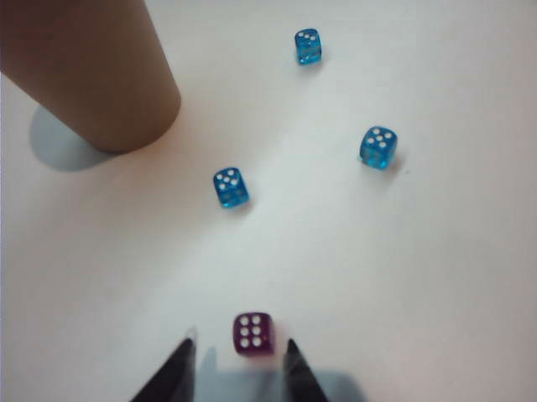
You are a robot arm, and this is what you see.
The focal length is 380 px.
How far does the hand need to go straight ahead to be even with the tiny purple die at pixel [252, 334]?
21 millimetres
